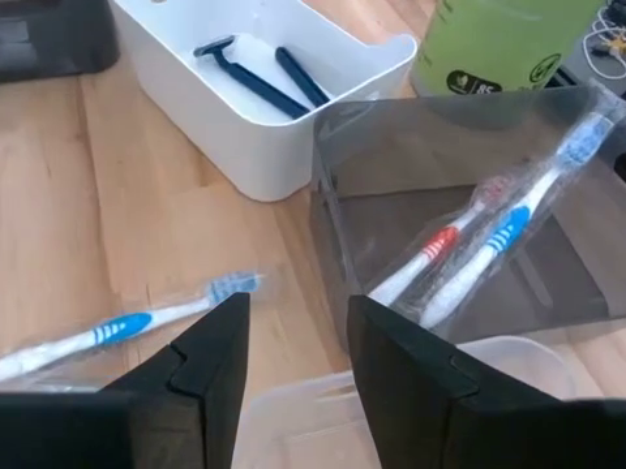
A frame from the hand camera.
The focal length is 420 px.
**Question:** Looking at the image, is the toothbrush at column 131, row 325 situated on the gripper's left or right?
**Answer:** left

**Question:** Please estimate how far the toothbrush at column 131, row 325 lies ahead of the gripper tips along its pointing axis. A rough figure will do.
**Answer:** 11 cm

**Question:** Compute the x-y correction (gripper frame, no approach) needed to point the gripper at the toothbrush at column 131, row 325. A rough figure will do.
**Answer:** left by 9 cm, down by 8 cm

